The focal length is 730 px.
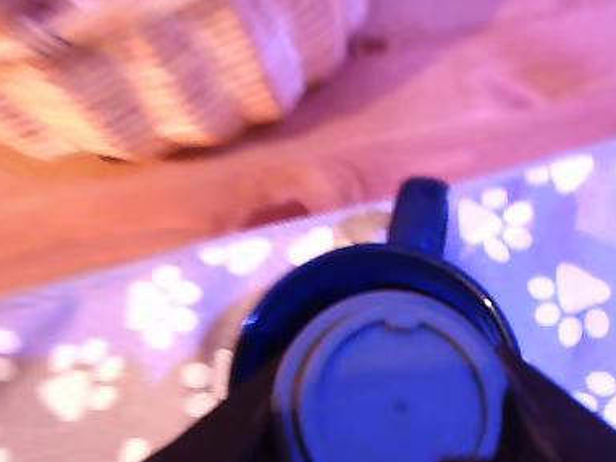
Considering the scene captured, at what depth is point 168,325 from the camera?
30.6 cm

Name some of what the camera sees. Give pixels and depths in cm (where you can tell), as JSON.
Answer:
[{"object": "basket", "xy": [147, 42], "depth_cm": 24.1}, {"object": "coffee cup", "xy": [401, 281]}, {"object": "coffee capsule", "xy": [392, 430], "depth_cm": 10.2}]

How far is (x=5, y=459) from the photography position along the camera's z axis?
0.302 m

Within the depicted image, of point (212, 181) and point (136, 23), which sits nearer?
point (136, 23)

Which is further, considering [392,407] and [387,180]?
[387,180]

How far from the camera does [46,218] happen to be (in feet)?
1.115

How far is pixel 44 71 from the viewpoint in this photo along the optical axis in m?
0.241

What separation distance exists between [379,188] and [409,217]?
97 mm

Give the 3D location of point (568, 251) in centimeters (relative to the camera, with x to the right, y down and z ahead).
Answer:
(10.7, 0.8, 29.4)

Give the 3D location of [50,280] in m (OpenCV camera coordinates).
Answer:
(-0.111, 0.021, 0.329)

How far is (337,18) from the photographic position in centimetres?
28.6

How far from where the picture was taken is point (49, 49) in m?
0.229

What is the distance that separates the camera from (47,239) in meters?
0.336

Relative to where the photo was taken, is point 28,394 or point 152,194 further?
point 152,194

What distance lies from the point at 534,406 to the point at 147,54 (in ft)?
0.616

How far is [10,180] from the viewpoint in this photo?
350 mm

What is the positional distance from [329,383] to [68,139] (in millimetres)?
217

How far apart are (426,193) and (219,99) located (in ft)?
0.315
